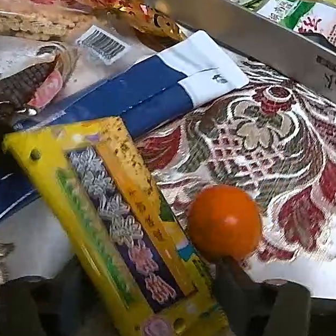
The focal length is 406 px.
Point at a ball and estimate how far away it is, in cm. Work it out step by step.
Pixel: (225, 223)
Edge pixels: (187, 220), (262, 228)
Span in the image = √((262 − 187)² + (228 − 220)²) = 75 px
Physical span ≈ 3.1 cm
Depth = focal length × physical span / span in the image = 406 × 3.1 / 75 = 16.8 cm
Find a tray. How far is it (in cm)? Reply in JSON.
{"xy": [323, 66], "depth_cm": 22.6}
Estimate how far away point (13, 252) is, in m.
0.163
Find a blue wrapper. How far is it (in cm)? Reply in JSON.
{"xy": [140, 98], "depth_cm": 20.4}
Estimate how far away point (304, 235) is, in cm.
17.6
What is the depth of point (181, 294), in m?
0.146
